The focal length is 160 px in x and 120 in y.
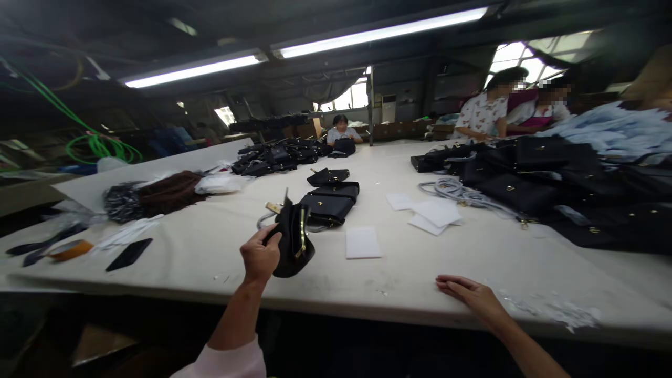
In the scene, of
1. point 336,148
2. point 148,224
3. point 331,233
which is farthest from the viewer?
point 336,148

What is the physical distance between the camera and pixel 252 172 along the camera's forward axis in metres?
1.324

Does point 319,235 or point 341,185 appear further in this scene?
point 341,185

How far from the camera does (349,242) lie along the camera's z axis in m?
0.577

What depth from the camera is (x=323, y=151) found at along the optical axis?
5.588 feet

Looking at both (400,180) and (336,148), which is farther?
(336,148)

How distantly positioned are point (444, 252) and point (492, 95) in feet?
5.931

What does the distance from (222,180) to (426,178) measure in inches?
51.89

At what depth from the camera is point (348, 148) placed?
1.638 metres

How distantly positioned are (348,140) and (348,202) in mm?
1297

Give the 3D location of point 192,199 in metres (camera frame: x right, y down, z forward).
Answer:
(-0.960, 0.102, 1.087)

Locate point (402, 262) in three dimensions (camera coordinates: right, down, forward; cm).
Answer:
(19.5, 29.6, 48.8)

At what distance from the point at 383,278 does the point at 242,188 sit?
1053mm

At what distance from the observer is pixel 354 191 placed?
0.820 m

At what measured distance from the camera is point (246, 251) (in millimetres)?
295

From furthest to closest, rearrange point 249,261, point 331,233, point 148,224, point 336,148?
point 336,148, point 148,224, point 331,233, point 249,261

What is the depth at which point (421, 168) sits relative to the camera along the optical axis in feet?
3.449

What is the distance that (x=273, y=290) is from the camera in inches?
17.74

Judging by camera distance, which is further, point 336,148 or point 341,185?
point 336,148

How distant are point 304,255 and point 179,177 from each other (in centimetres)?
116.1

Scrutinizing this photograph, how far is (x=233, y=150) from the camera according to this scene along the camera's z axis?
1.665 meters

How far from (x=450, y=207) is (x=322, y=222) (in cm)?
54.4

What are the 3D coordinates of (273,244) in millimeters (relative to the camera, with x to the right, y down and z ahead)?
(-126, 150, 323)
